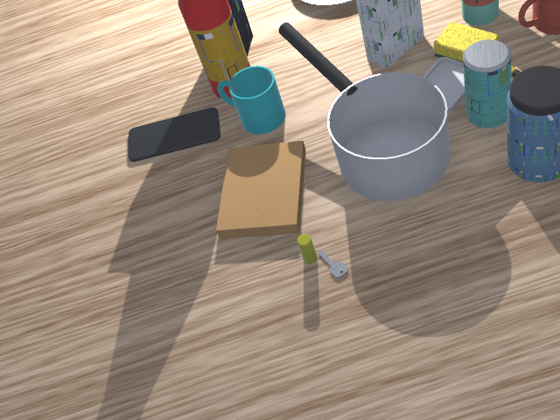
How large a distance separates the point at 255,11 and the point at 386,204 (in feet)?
1.781

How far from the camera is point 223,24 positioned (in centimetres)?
125.1

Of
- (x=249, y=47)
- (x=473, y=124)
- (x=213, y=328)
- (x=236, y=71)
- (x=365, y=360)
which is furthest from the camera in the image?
(x=249, y=47)

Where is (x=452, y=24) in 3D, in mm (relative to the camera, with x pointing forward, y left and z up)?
(1303, -283, 303)

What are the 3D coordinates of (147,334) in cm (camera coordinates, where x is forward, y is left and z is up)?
(110.3, 18.4, -17.3)

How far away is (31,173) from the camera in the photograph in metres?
1.361

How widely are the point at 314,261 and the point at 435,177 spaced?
212 mm

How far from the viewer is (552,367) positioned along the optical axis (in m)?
0.942

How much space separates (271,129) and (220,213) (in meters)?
0.189

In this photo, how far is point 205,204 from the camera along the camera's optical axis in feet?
4.026

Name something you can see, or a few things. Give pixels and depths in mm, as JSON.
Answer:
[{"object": "can", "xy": [486, 82], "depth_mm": 1113}, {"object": "box", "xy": [262, 191], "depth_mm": 1187}]

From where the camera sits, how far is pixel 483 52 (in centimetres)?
111.7

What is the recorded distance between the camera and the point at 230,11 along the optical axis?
126.2 cm

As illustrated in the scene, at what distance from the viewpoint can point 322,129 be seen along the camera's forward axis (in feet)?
4.157

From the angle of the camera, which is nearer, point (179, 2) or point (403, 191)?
point (403, 191)

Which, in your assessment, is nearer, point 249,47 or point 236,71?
point 236,71

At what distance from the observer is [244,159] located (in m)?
1.235

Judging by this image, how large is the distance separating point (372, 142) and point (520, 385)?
17.48 inches
